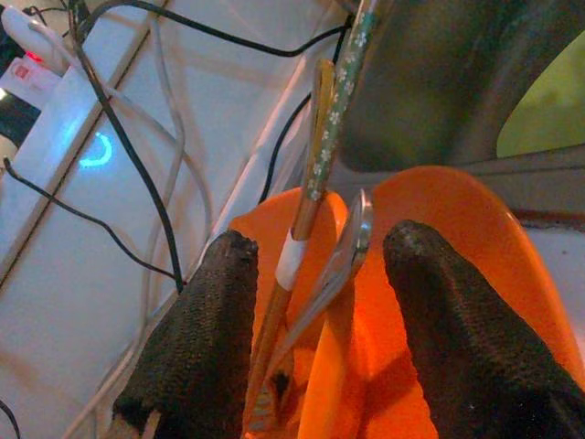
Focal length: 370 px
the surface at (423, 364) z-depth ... 7.7 cm
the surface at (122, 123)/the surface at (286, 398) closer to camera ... the surface at (286, 398)
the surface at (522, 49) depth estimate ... 43.5 cm
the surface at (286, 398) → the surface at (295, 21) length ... 41.8 cm
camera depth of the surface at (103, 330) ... 39.2 cm
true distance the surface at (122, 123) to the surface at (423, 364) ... 38.1 cm
